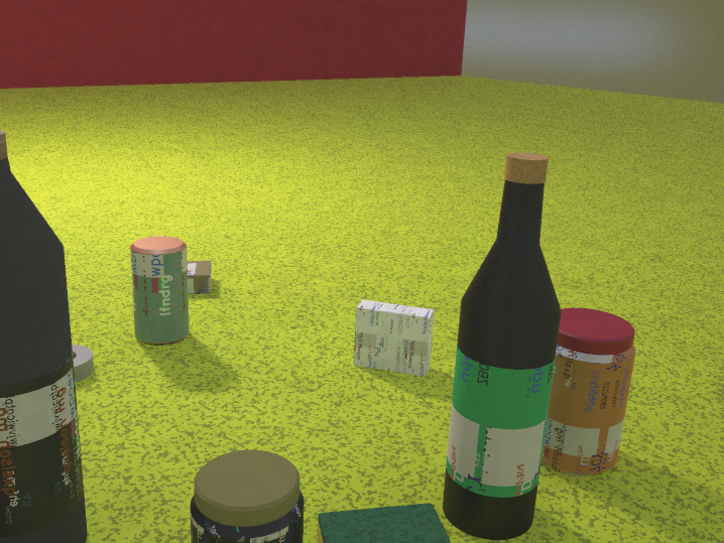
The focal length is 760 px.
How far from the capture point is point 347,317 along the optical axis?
103.5cm

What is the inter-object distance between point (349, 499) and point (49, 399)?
264mm

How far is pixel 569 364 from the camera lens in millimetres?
661

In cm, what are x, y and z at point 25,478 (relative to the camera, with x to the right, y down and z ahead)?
(-22.8, 14.0, 51.4)

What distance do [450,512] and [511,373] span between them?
0.143 m

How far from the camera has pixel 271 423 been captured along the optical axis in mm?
759

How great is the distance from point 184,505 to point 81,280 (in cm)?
59.7

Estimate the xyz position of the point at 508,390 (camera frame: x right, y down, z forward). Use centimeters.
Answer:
(10.9, 8.8, 56.1)

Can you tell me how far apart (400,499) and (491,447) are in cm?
11.4

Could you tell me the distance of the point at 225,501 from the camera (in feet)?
1.579

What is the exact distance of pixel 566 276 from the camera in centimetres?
124.8

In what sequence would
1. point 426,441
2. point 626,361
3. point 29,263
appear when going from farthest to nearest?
1. point 426,441
2. point 626,361
3. point 29,263

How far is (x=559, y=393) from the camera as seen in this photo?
0.674 meters

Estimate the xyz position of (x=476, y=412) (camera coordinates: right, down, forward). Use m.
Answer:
(0.087, 0.107, 0.576)

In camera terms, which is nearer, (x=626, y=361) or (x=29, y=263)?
(x=29, y=263)

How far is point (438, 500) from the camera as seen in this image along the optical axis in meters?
0.650

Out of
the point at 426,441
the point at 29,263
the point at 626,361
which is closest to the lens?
the point at 29,263

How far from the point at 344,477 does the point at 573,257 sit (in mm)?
811

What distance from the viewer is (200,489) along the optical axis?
0.492 m

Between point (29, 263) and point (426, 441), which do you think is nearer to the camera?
point (29, 263)

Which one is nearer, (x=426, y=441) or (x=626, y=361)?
(x=626, y=361)

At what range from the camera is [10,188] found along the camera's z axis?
1.579ft

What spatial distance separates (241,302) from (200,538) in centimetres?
59.8
